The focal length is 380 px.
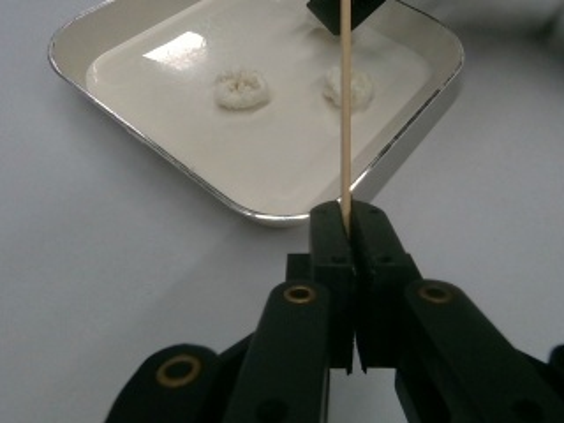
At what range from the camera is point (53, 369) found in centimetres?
12.0

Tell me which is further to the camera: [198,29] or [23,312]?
[198,29]

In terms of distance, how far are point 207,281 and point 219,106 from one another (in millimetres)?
83

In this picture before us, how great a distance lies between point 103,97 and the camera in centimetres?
17.7

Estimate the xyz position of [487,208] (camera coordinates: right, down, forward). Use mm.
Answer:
(87, -1, 156)

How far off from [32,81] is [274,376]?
194mm

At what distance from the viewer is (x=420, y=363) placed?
61 millimetres

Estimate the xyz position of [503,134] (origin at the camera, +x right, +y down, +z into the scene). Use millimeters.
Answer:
(107, -37, 178)

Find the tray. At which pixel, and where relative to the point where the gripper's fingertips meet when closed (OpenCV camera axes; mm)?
(423, 110), offset (44, -50, 45)

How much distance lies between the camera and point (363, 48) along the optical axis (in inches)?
8.01

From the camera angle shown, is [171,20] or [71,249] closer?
[71,249]

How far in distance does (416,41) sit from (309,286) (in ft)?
0.591

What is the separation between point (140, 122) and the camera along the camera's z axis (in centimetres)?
17.1

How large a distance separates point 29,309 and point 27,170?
60 millimetres

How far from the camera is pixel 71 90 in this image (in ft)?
0.597

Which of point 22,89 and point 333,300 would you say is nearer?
point 333,300

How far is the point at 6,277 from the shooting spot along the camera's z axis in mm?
135

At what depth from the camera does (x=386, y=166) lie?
0.543 ft

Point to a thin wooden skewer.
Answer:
[344, 106]
